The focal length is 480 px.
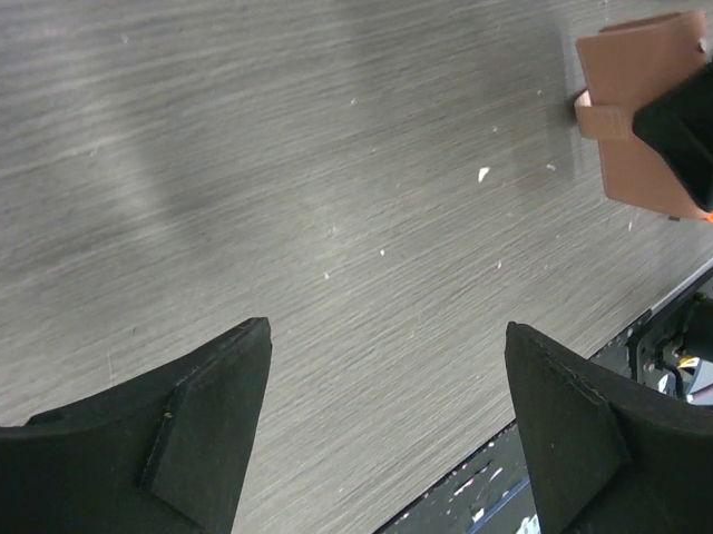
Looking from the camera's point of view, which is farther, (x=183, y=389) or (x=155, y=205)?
(x=155, y=205)

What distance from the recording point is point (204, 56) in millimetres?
195

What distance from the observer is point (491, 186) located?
11.53 inches

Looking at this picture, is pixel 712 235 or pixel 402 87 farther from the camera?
pixel 712 235

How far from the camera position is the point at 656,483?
61 millimetres

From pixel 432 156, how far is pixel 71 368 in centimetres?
19.6

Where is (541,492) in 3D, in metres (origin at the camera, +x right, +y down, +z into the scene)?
(0.044, 0.053, 0.109)

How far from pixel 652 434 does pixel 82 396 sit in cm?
20.4

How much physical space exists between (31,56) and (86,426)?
154mm

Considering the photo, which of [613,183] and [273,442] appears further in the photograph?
[613,183]

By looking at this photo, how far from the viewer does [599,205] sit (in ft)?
1.176

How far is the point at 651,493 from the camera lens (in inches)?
2.46

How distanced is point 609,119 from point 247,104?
0.673 ft

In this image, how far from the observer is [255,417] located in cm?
13.7

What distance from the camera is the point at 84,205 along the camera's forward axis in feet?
0.608

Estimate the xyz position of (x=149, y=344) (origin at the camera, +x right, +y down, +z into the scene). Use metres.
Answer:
(-0.086, 0.032, 0.208)

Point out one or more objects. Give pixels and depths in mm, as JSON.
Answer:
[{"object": "card holder", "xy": [635, 95], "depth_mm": 249}]

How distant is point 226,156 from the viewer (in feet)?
0.682
